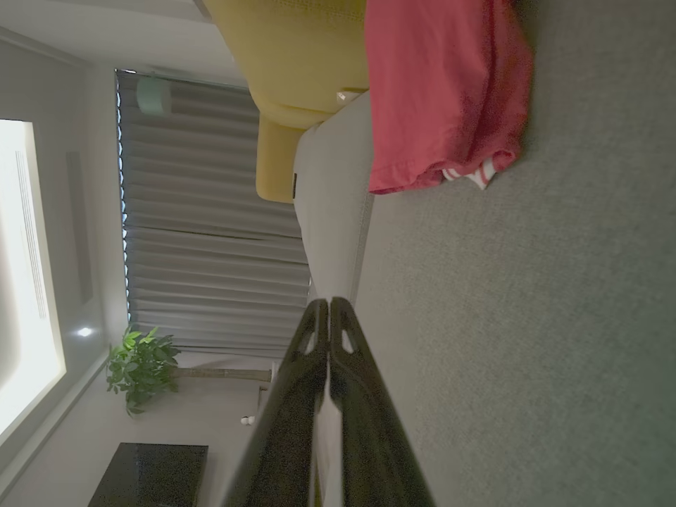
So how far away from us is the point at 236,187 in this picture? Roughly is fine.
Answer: 3.8 m
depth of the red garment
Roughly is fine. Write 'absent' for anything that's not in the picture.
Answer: 0.2 m
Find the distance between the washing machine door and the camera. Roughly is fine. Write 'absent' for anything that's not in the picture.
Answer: absent
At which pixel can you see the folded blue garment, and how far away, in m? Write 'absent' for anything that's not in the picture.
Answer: absent
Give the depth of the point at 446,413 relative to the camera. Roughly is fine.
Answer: 0.2 m
